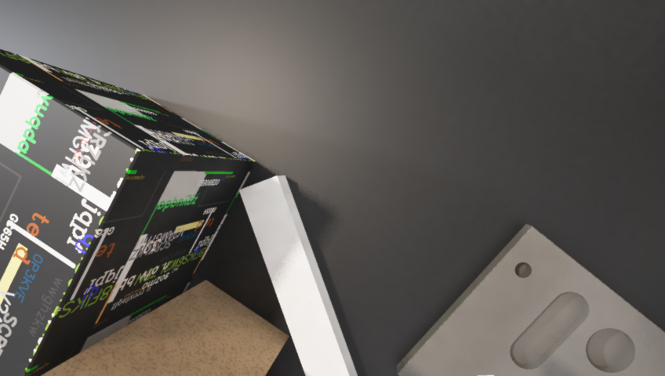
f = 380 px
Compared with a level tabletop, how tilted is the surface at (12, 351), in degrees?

~0°

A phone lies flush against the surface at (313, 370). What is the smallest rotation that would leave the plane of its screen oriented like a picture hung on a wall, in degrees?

~90°

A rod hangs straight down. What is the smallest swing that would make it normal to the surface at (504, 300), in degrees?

~0°

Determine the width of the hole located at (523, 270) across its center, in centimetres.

~1 centimeter

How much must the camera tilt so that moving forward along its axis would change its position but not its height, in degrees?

~81°

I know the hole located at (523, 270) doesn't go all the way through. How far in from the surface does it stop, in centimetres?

~1 centimeter

